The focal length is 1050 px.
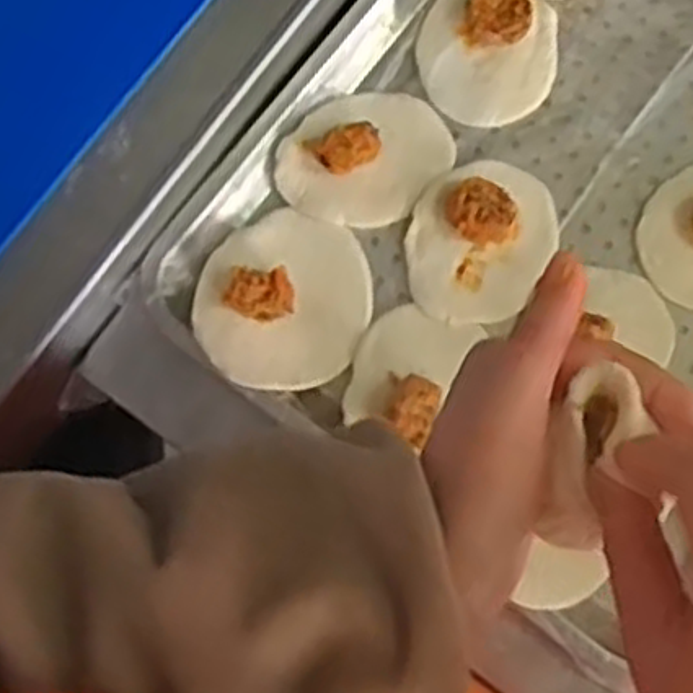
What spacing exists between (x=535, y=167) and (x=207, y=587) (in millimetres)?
412

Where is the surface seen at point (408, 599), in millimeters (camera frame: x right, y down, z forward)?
(19, 72, 315)

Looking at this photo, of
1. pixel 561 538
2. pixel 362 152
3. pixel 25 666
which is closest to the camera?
pixel 25 666

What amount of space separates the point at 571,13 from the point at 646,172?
11.6 cm

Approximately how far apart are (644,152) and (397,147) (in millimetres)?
157

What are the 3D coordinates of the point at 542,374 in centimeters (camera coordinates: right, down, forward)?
(6.2, 0.8, 33.0)

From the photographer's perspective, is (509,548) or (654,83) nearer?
(509,548)

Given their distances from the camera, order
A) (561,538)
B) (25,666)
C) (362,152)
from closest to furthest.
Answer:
(25,666), (561,538), (362,152)

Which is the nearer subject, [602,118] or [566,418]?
[566,418]

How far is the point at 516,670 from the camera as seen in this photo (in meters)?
0.619

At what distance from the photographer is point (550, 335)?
328mm

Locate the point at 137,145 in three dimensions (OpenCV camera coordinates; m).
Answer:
(-0.122, -0.119, 0.628)

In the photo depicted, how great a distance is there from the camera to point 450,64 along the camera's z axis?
25.79 inches

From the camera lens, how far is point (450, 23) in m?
0.660

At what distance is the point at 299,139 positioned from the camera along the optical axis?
25.74 inches

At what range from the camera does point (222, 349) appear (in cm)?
63.4

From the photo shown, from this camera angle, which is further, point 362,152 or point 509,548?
point 362,152

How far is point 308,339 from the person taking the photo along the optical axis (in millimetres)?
642

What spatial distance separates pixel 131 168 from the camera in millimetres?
621

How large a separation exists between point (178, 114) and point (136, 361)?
0.513ft

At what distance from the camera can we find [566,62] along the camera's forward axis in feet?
2.140

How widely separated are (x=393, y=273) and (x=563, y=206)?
11.5 cm

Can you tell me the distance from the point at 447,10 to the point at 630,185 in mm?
163
